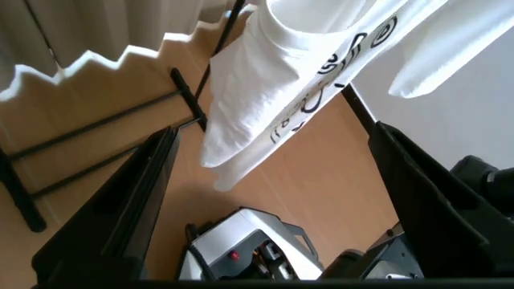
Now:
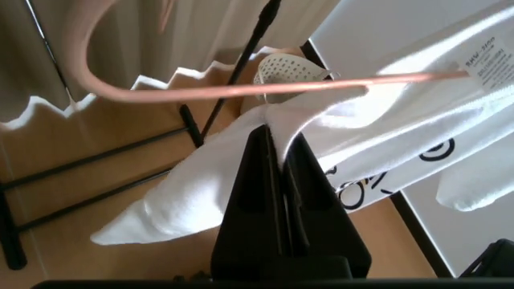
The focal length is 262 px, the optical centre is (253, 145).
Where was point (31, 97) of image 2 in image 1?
[17, 66]
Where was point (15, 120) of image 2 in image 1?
[5, 90]
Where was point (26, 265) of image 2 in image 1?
[46, 228]
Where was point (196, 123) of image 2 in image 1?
[188, 85]
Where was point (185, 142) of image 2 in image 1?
[179, 105]
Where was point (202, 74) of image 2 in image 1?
[189, 36]
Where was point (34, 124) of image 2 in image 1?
[24, 94]
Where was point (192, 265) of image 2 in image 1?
[199, 217]
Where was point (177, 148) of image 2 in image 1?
[172, 112]
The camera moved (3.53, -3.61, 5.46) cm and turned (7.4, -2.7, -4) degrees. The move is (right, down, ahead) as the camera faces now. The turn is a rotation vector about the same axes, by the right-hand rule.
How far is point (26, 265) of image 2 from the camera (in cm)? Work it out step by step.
Same point in image 1: (46, 228)
Lens distortion: small
Without the rotation = (46, 228) rotated by (-7.4, 2.7, 4) degrees = (50, 248)
Shift in x = 50 − 26 = 24 px
Pixels from centre = 50 − 253 = -203 px
Depth = (focal length × move right − pixels from centre × move ahead) / shift = (262 × 3.53 − (-203) × 5.46) / 24 = (924.86 − (-1108.38)) / 24 = 2033.24 / 24 = 84.7 cm
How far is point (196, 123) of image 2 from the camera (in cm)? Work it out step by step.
Same point in image 1: (188, 85)
Lens distortion: small
Without the rotation = (188, 85) rotated by (-7.4, 2.7, 4) degrees = (205, 116)
Shift in x = 205 − 196 = 9 px, too small to triangulate
Estimated depth ≈ 128.1 cm
